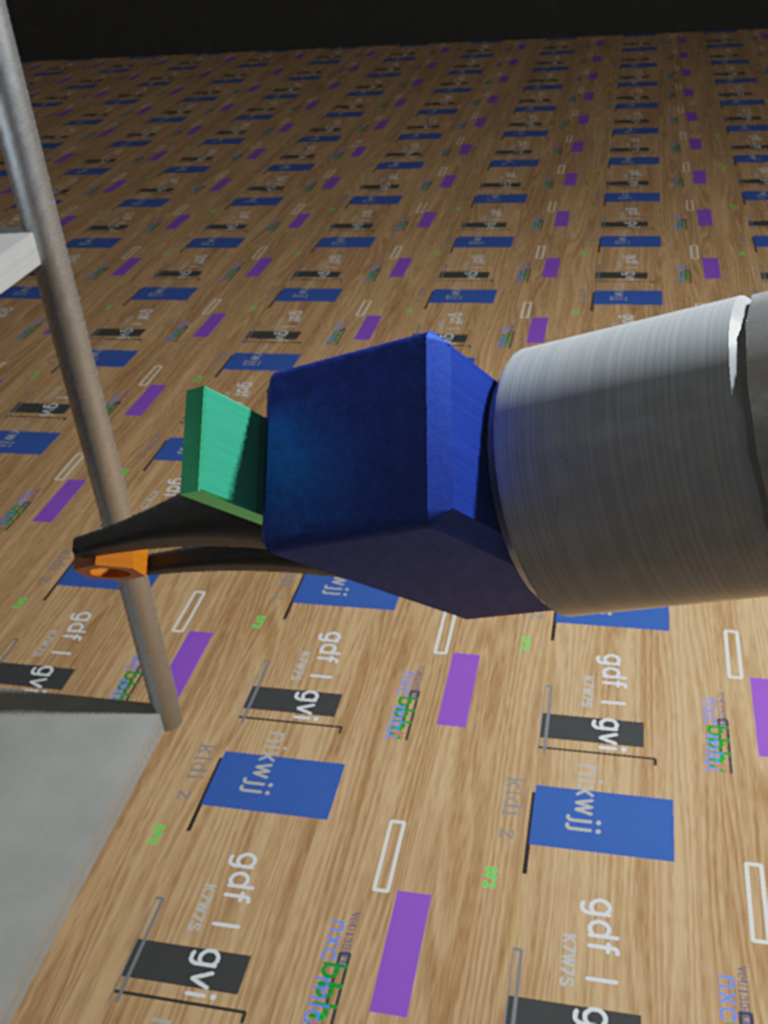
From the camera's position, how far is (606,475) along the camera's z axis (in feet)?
0.686

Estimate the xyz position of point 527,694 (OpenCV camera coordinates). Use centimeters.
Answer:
(9.3, 11.9, 67.6)

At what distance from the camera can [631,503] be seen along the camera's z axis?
208 millimetres

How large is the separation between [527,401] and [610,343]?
2.1 centimetres

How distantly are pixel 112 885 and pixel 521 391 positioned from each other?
458 mm

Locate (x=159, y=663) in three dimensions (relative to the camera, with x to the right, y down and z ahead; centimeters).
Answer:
(-13.9, 9.4, 64.4)

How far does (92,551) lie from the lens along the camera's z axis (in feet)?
0.999

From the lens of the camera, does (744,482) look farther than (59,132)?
No

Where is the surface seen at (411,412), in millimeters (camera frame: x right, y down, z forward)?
(6, -21, 215)

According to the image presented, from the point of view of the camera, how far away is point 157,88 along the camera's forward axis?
2.517 metres

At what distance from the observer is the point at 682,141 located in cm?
176.5

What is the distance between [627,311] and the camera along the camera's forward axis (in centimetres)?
118.2

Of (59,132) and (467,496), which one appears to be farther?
(59,132)

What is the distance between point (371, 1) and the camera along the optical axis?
8.952 feet

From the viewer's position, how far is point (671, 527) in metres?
0.206

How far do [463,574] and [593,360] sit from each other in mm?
61

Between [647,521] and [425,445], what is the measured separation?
0.154 feet

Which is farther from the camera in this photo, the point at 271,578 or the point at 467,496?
the point at 271,578

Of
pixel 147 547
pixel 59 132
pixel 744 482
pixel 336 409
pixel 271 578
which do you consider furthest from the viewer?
pixel 59 132

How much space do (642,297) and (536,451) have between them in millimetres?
1059

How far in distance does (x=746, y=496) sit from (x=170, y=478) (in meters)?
0.792

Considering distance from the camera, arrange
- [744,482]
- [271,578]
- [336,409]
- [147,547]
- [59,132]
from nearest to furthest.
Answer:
[744,482]
[336,409]
[147,547]
[271,578]
[59,132]

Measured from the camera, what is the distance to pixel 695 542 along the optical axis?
0.676 feet
